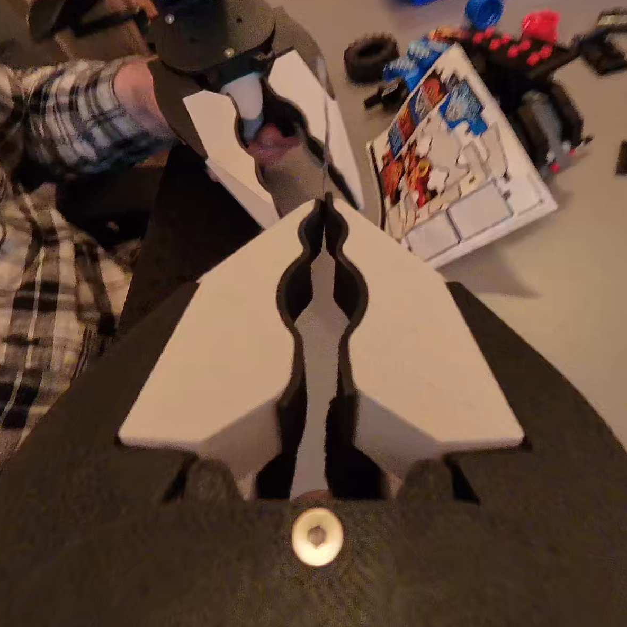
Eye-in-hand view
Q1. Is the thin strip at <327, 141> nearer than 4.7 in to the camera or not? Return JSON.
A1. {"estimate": false}

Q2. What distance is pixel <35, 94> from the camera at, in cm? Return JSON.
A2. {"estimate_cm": 38.1}

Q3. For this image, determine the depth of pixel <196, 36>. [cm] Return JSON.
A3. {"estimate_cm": 22.5}

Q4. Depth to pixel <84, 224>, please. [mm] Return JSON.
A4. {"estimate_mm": 558}

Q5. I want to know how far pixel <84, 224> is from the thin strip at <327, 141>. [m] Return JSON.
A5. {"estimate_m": 0.461}

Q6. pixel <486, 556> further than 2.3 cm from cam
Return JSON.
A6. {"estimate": true}

